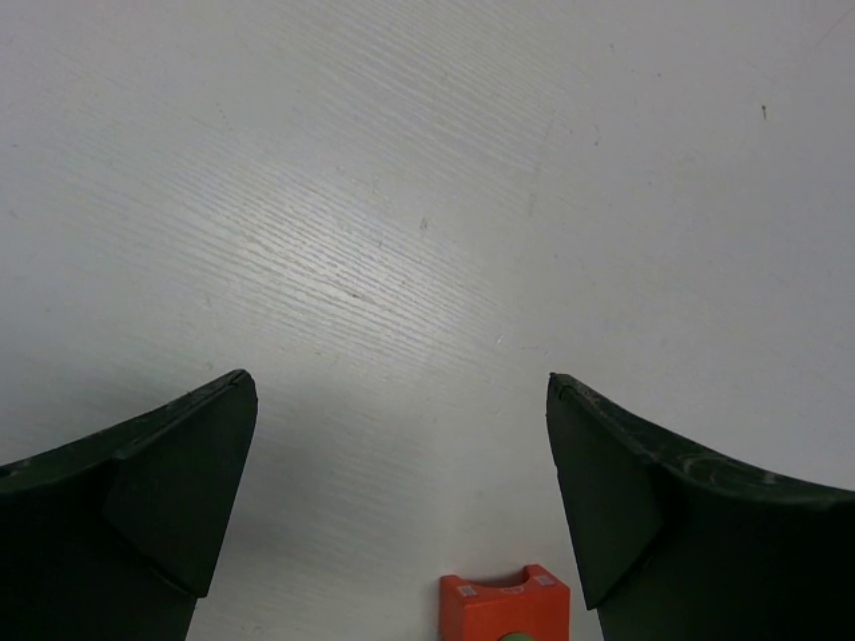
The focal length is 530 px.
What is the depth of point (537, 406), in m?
0.29
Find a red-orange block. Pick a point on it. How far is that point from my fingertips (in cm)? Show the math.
Where the fingertips would meet: at (398, 384), depth ≈ 14.9 cm
Red-orange block: at (476, 613), depth ≈ 24.2 cm
Forward = object depth - fingertip depth = 24.2 - 14.9 = 9.3 cm
Right of the fingertips ≈ 3.3 cm
Down from the fingertips ≈ 11.7 cm
Total distance = sqrt(forward^2 + right^2 + down^2) = sqrt(9.3^2 + 3.3^2 + 11.7^2) = 15.3 cm
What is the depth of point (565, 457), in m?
0.13
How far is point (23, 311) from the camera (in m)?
0.21
